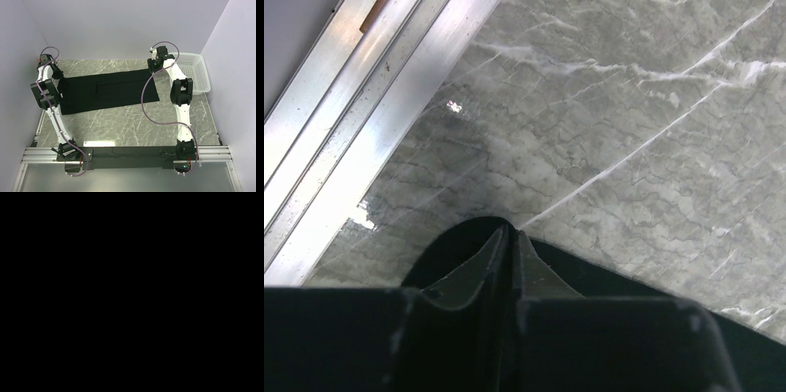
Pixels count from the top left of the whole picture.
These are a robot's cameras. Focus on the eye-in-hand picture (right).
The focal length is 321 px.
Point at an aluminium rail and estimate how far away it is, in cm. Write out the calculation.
Pixel: (363, 139)
Endpoints: (292, 79), (393, 150)
Size in the image = sqrt((393 - 292)^2 + (150 - 79)^2) = 123 px
Actual size ≈ 5.2 cm
Depth = focal length * actual size / size in the image = 321 * 5.2 / 123 = 13.6 cm
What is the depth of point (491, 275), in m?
0.092
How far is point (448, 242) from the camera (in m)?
0.163
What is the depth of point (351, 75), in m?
0.136
